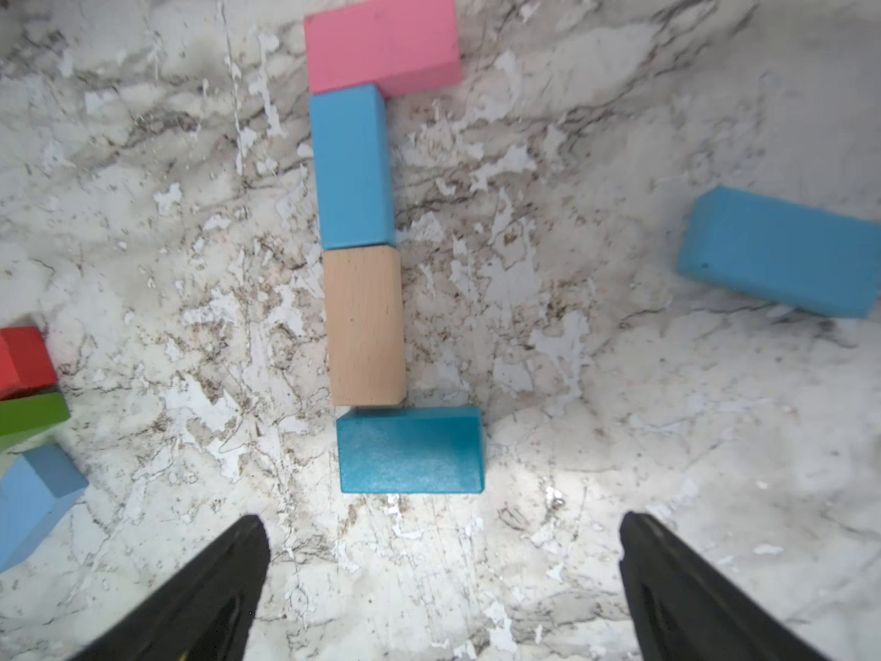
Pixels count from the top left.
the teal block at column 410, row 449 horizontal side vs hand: left
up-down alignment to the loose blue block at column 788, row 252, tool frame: 53mm up
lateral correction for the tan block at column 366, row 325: left
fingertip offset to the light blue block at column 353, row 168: 34mm to the left, 75mm up, 95mm forward
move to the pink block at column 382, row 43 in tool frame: 22mm to the left, 116mm up, 110mm forward
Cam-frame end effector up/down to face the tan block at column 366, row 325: up
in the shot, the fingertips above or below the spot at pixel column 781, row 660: above
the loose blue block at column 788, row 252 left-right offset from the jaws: 120mm to the right
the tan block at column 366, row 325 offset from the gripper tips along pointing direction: 71mm
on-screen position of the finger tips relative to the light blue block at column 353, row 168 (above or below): below
